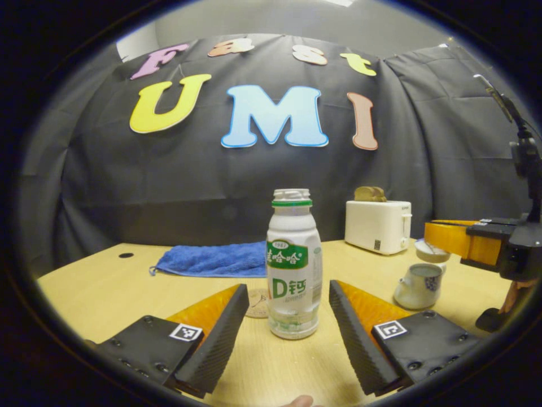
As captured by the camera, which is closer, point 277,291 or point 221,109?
point 277,291

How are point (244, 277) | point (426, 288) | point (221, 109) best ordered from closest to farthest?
point (426, 288) → point (244, 277) → point (221, 109)

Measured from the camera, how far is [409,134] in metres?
0.65

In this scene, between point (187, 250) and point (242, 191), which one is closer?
point (187, 250)

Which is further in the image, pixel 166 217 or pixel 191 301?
pixel 166 217

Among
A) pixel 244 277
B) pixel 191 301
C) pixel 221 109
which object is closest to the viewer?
pixel 191 301

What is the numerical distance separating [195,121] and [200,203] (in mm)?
321

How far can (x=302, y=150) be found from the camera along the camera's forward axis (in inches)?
22.33

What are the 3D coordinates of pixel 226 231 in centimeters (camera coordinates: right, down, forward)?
(-14.5, 10.1, 56.9)

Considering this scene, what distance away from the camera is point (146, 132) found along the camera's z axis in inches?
20.12

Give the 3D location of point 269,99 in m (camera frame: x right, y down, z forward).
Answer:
(-0.014, -0.412, 0.540)

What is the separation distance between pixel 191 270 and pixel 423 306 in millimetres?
459

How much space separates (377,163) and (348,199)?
0.24 m

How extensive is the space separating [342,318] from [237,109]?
646mm

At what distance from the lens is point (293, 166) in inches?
22.39

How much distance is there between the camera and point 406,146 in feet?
2.16

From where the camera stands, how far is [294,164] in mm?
569

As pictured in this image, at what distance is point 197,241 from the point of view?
1.868ft

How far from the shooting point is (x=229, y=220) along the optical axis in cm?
56.6

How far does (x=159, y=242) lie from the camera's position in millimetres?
564

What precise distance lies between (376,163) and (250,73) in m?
0.66

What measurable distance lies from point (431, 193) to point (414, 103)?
0.58 metres

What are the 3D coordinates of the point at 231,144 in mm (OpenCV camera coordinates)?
(-129, -209, 543)
